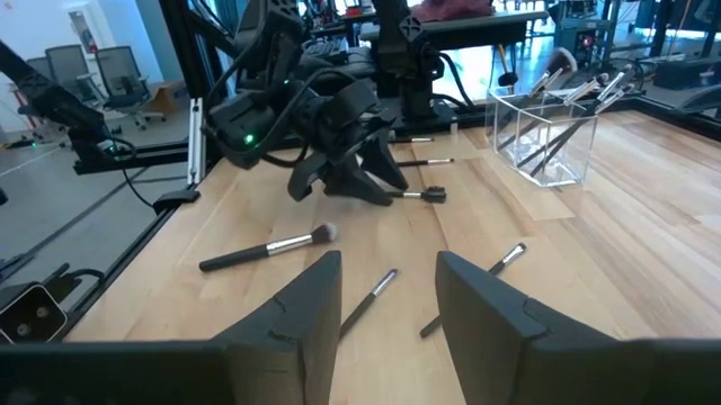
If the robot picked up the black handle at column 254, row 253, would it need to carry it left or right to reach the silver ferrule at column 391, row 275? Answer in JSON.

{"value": "right"}

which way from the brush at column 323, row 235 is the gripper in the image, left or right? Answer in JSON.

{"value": "right"}

